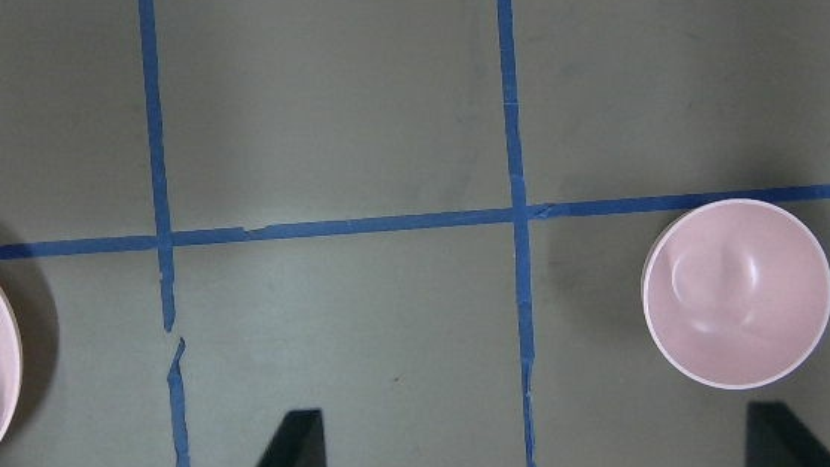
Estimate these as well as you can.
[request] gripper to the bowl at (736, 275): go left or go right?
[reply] right
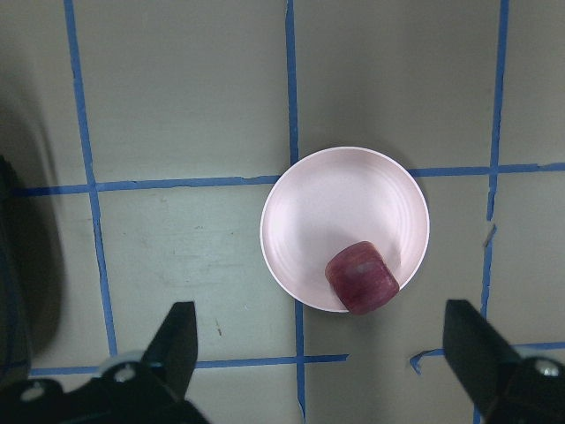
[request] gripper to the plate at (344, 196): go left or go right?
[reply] right
